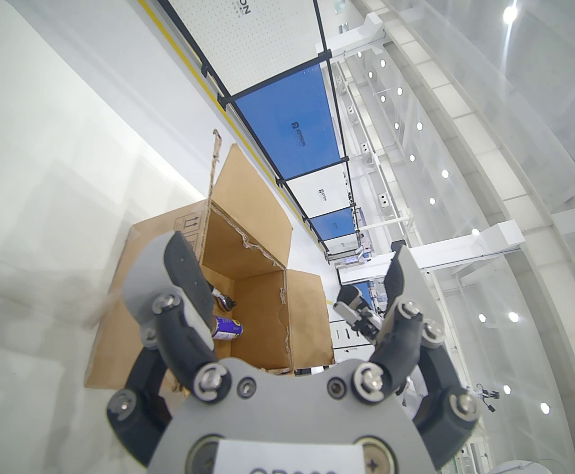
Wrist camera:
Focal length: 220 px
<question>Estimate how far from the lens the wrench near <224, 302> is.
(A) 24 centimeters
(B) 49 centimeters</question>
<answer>B</answer>
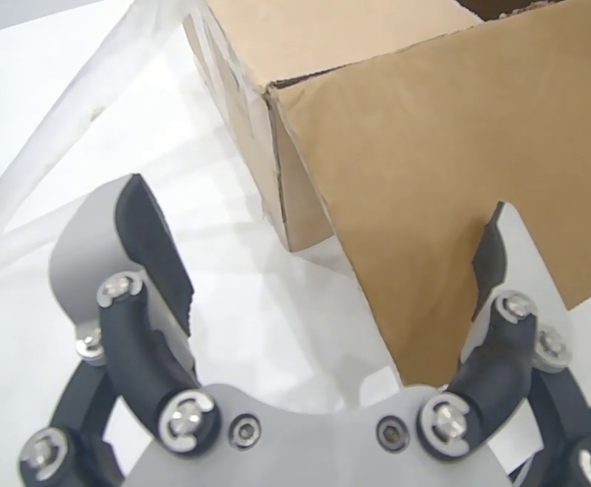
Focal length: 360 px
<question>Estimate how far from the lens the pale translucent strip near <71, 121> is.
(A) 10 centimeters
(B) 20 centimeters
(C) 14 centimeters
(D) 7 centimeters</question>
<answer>B</answer>
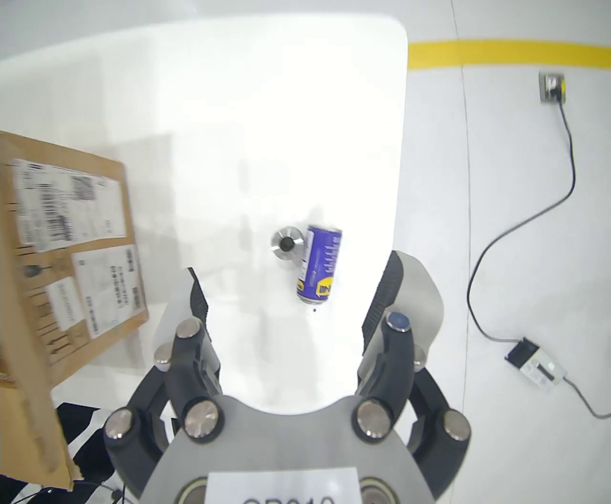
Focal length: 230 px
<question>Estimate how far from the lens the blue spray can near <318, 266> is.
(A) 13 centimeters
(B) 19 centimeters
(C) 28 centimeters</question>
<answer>C</answer>
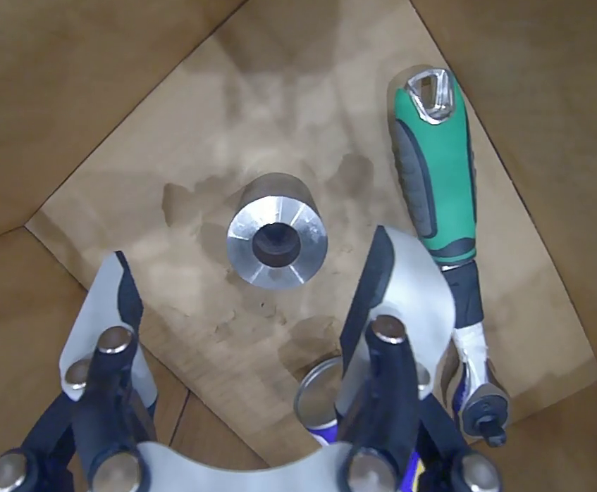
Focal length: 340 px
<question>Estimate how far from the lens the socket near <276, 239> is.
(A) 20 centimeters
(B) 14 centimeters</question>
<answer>B</answer>
